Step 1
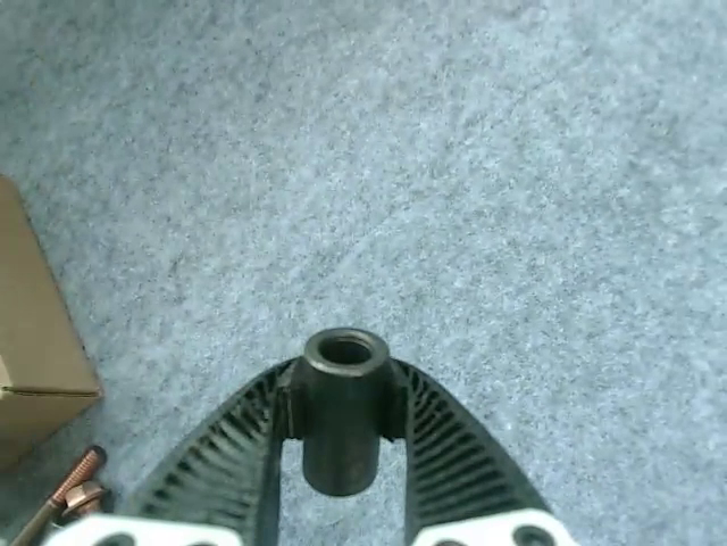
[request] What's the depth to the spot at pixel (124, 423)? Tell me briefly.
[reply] Looks like 24.8 centimetres.
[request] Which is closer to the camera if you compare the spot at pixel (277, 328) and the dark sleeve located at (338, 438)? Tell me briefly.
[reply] I'd say the dark sleeve located at (338, 438).
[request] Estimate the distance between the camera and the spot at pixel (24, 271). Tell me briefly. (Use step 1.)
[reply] 26.0 centimetres.
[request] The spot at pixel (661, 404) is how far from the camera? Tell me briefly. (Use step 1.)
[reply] Looks like 19.3 centimetres.
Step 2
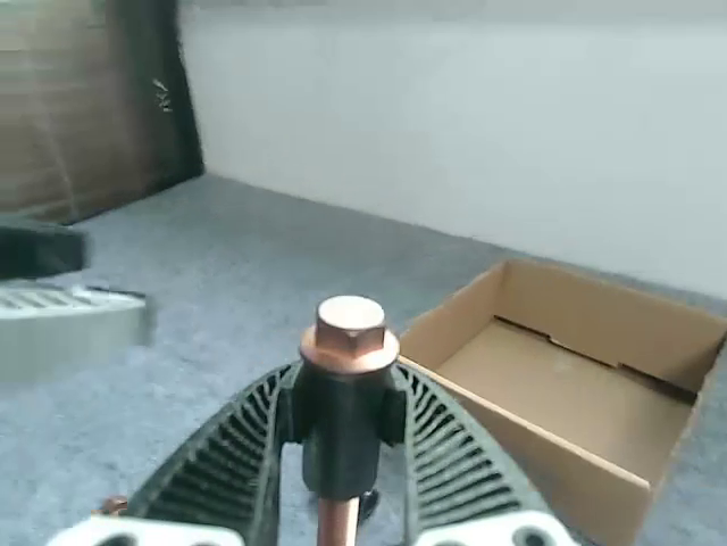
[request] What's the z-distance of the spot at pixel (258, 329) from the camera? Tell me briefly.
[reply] Its depth is about 42.2 centimetres.
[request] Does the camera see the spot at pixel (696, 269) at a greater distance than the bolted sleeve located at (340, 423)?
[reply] Yes
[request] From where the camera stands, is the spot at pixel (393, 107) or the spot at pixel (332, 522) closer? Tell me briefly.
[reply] The spot at pixel (332, 522) is nearer.
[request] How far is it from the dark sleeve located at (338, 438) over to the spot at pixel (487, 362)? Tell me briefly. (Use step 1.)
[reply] Around 11.8 centimetres.
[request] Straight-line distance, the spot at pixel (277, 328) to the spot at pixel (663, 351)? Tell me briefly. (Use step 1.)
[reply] Estimated: 16.2 centimetres.
